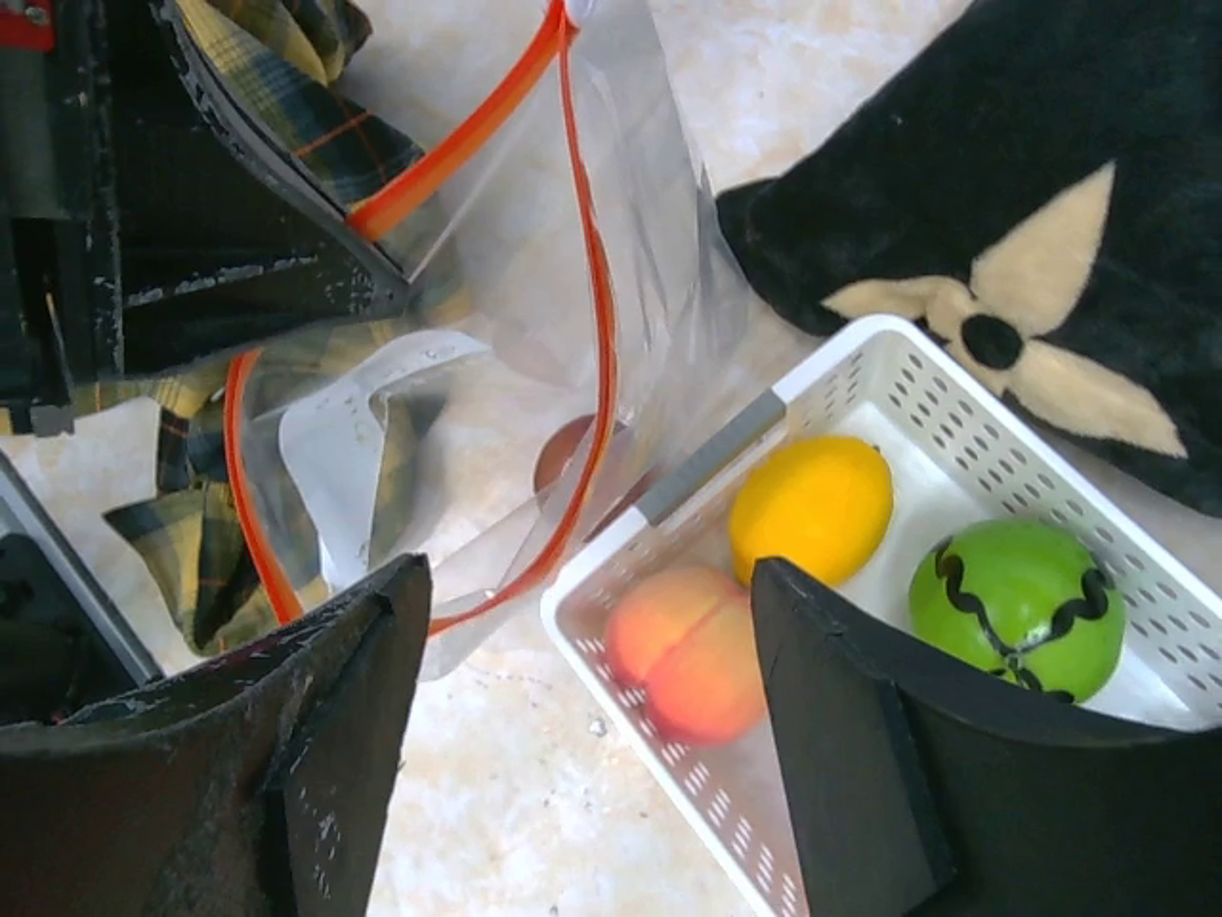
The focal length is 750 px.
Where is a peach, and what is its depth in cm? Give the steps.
Location: (680, 635)
Edge pixels: (667, 569), (696, 744)
Span in the image = sqrt((696 - 667)^2 + (744 - 569)^2) = 177 px
Physical span: about 7.6 cm
Distance = focal length * physical span / span in the image = 750 * 7.6 / 177 = 32.2 cm
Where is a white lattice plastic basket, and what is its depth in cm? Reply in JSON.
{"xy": [969, 463], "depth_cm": 35.9}
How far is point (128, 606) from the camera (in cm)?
46.6
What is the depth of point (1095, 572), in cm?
29.4
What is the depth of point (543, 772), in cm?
39.0
